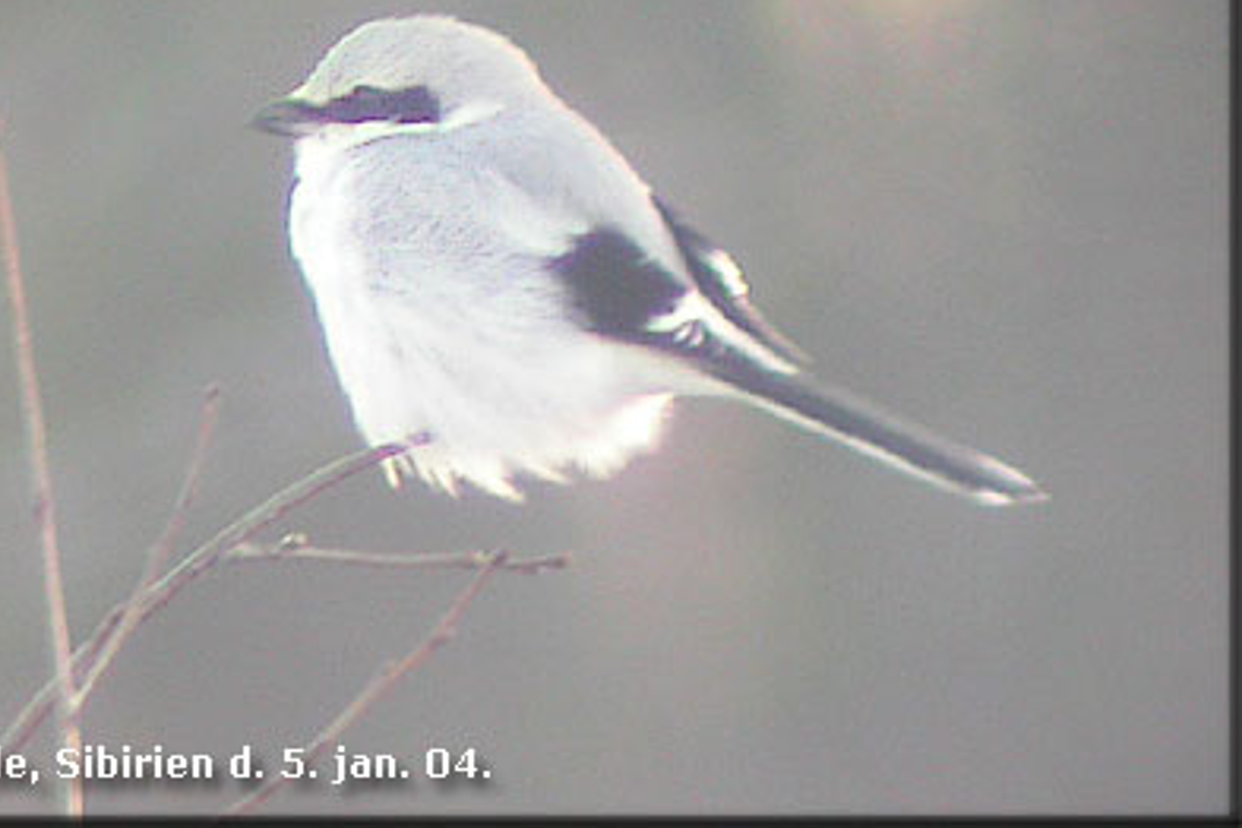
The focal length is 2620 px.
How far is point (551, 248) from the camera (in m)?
0.66
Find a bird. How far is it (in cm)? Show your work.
Pixel: (532, 279)
Endpoints: (260, 115), (1031, 500)
Span in the image = √((1031 − 260)² + (500 − 115)²) = 862 px
Real span ≈ 21.5 cm
Distance from the camera = focal length × real span / span in the image = 2620 × 21.5 / 862 = 65.3 cm
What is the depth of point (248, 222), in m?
0.87
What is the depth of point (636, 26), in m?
0.86
